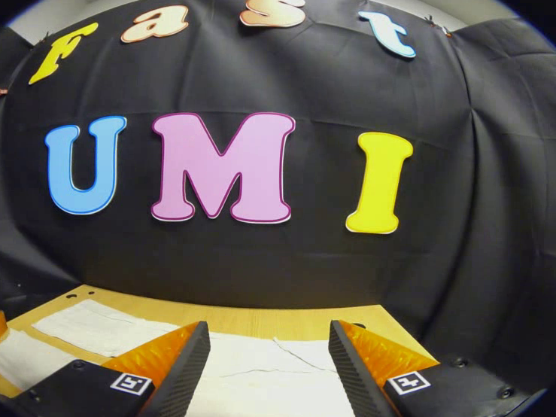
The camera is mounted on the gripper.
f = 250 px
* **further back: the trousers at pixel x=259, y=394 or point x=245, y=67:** point x=245, y=67
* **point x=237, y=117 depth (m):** 0.535
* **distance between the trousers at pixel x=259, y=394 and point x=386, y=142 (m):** 0.709
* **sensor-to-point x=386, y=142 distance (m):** 0.581
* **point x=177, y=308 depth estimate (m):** 0.590
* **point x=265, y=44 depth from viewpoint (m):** 0.516
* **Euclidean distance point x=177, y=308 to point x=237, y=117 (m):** 0.605
